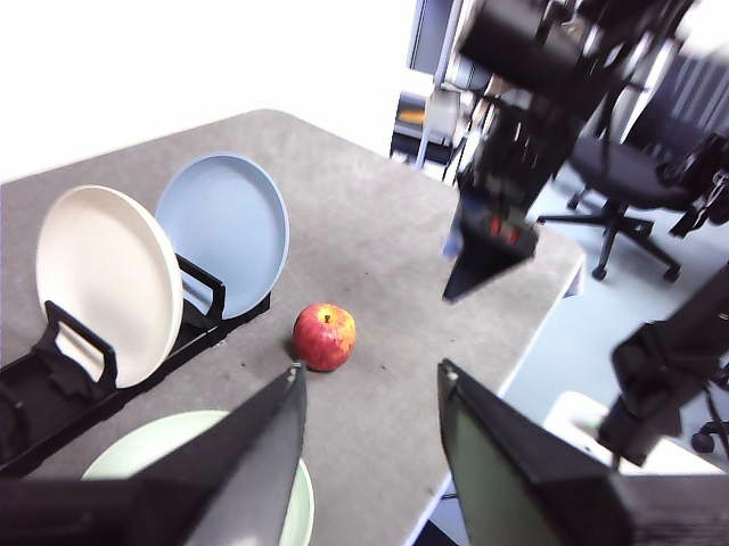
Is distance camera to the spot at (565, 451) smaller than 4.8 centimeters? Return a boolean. false
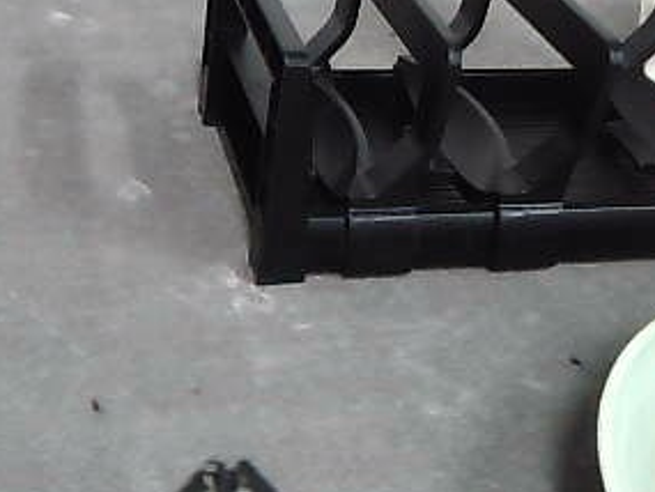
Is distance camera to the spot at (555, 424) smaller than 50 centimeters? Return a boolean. true
